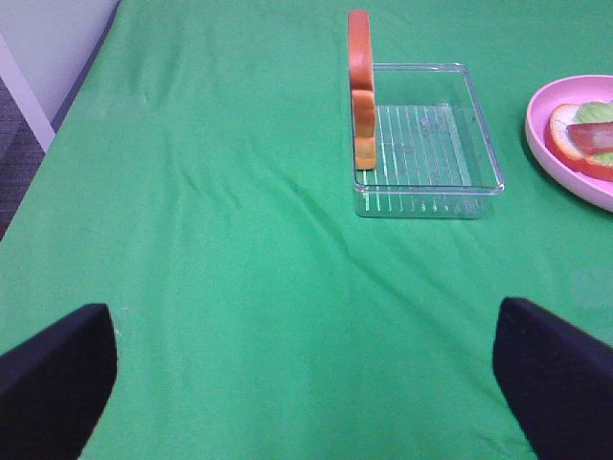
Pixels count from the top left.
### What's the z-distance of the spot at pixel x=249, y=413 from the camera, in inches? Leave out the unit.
13.4

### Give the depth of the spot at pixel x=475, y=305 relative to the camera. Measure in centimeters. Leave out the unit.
39.6

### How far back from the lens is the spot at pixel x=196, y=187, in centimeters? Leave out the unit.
48.0

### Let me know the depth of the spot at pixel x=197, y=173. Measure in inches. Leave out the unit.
19.4

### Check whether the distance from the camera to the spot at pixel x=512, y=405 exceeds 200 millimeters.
no

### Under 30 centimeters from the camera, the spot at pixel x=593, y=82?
no

